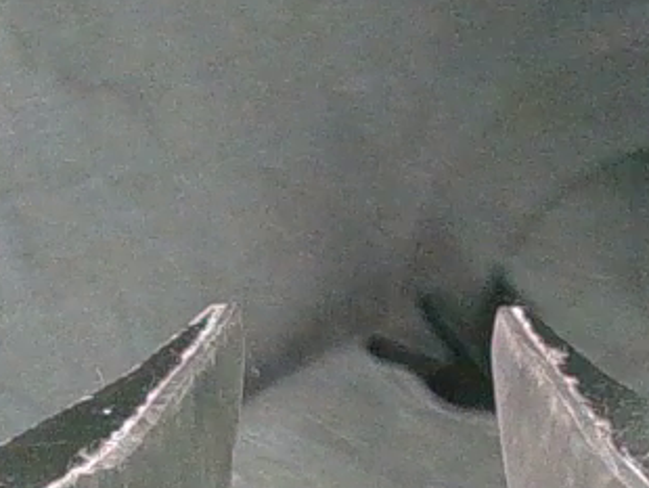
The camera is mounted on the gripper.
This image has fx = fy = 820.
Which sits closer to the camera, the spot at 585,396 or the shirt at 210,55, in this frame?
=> spot at 585,396
